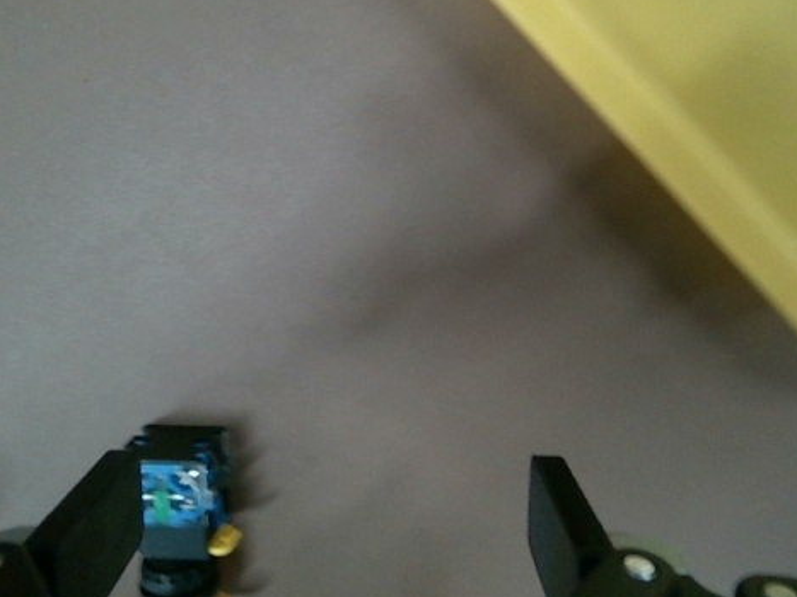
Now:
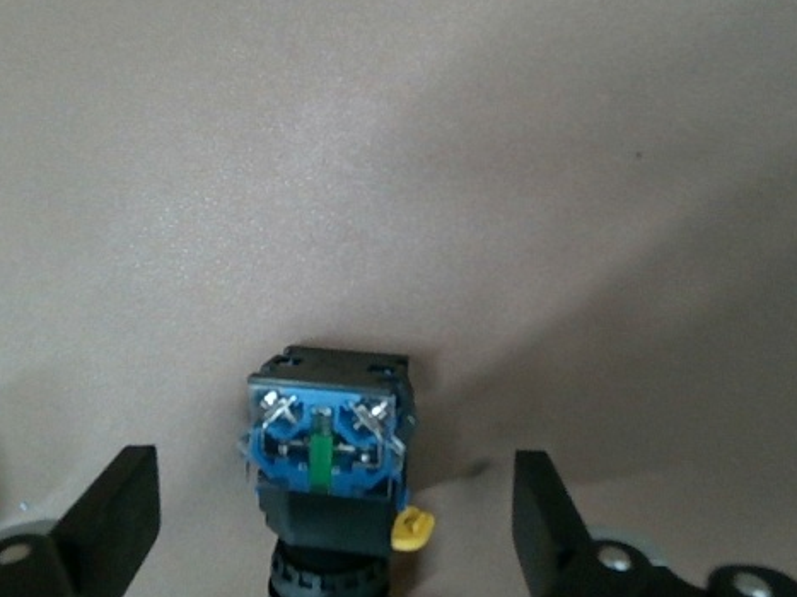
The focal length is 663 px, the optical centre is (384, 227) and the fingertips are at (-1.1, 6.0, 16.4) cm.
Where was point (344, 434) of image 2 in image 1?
[175, 489]
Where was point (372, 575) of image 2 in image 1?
[202, 571]
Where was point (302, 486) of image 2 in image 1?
[152, 523]
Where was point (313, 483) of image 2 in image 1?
[158, 520]
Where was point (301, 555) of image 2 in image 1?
[156, 563]
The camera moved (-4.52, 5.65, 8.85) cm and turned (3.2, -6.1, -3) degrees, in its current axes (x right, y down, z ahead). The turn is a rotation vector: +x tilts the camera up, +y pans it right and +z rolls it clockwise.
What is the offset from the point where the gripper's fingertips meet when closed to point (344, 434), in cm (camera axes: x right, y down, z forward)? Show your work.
Same point in image 1: (175, 489)
Lens distortion: small
With the camera's turn undone = (175, 489) rotated by (-3.2, 6.1, 3) degrees = (232, 515)
Disparity in x = 232 - 344 = -112 px
Pixels from centre = 232 - 384 = -152 px
Depth = (focal length × move right - pixels from centre × move ahead) / disparity = (663 × (-4.52) - (-152) × 8.85) / (-112) = (-2996.76 - (-1345.2)) / (-112) = -1651.56 / (-112) = 14.7 cm
Right of the camera = (x - centre x) × depth / focal length = (344 - 384) × 14.7 / 663 = -0.9 cm
Down from the camera = (y - centre y) × depth / focal length = (434 - 227) × 14.7 / 663 = 4.6 cm
From the fingertips = (right, down, depth) - fingertips = (-0.9, 4.6, 14.7) - (-1.1, 6.0, 16.4) = (0.2, -1.4, -1.7) cm
Is that point where the fingertips would close? maybe
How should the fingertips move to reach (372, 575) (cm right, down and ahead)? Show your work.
Same point in image 1: (202, 571)
Lens distortion: small
With the camera's turn undone = (202, 571) rotated by (-3.2, 6.1, 3) degrees = (253, 602)
Disparity in x = 253 - 372 = -119 px
Pixels from centre = 253 - 384 = -131 px
Depth = (focal length × move right - pixels from centre × move ahead) / disparity = (663 × (-4.52) - (-131) × 8.85) / (-119) = (-2996.76 - (-1159.35)) / (-119) = -1837.41 / (-119) = 15.4 cm
Right of the camera = (x - centre x) × depth / focal length = (372 - 384) × 15.4 / 663 = -0.3 cm
Down from the camera = (y - centre y) × depth / focal length = (575 - 227) × 15.4 / 663 = 8.1 cm
From the fingertips = (right, down, depth) - fingertips = (-0.3, 8.1, 15.4) - (-1.1, 6.0, 16.4) = (0.8, 2.1, -1.0) cm
Is that point where the fingertips would close? no
